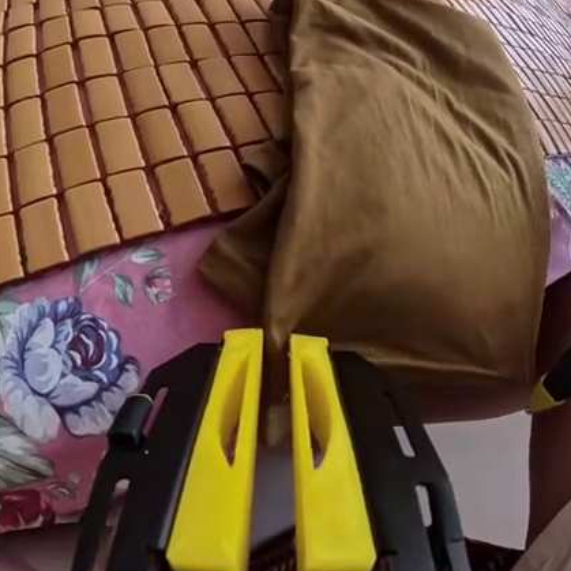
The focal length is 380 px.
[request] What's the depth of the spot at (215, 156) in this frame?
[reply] The picture puts the spot at (215, 156) at a depth of 246 millimetres.
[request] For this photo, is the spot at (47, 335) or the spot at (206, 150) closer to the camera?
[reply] From the camera's viewpoint, the closer of the spot at (47, 335) and the spot at (206, 150) is the spot at (47, 335).
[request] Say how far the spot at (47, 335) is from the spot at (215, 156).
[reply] The distance separating the spot at (47, 335) and the spot at (215, 156) is roughly 153 millimetres.
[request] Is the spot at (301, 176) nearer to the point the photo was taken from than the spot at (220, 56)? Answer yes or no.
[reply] Yes.
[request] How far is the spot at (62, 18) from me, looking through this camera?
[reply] The spot at (62, 18) lies at roughly 255 millimetres from the camera.
